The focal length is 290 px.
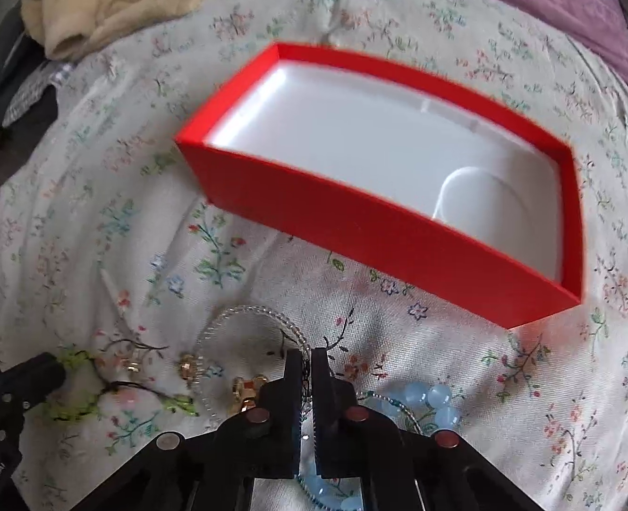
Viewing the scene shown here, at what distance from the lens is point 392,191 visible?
0.116 metres

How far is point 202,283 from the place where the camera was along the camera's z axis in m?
0.141

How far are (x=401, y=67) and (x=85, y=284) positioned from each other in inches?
8.85

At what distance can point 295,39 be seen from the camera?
22.5 centimetres

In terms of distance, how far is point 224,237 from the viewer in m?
0.152

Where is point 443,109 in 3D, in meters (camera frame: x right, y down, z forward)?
(0.068, -0.079, 0.130)

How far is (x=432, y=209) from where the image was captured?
0.114m

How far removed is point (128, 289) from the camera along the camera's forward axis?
0.138 m

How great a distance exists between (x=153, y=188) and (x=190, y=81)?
0.402 feet

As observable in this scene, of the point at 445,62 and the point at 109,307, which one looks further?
the point at 445,62

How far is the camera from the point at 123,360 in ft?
0.412

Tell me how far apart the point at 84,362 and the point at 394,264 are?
0.184 meters

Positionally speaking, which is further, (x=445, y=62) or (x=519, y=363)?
(x=445, y=62)

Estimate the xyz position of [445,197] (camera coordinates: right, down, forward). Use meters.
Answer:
(0.058, -0.026, 0.118)

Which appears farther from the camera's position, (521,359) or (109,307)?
(109,307)

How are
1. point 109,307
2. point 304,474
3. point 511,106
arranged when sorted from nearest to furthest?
point 304,474
point 109,307
point 511,106

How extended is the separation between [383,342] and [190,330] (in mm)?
94

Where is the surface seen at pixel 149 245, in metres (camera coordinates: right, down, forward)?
(-0.093, -0.007, 0.146)

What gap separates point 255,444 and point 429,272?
0.092 meters

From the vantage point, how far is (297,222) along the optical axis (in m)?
0.132

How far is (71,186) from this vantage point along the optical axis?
18.9 cm

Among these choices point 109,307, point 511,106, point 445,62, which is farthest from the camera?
point 445,62
